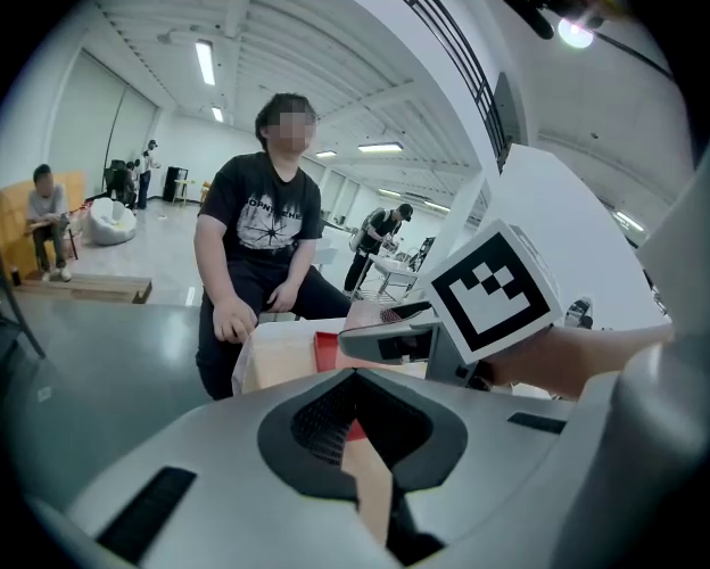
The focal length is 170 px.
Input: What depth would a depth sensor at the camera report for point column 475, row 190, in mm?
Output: approximately 2108 mm
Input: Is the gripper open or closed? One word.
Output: Open
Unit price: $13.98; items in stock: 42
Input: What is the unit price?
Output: $13.98
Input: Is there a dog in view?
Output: No, there isn't.
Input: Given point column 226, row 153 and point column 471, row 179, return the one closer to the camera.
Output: point column 471, row 179
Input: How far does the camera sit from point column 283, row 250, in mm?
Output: approximately 654 mm
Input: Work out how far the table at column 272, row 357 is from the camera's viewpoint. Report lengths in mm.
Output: approximately 246 mm
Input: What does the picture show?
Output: A wide-angle gripper view of a bright, white-walled room, with a person in a black T-shirt sitting in front, a black-and-white square marker nearby, and other people in the background.
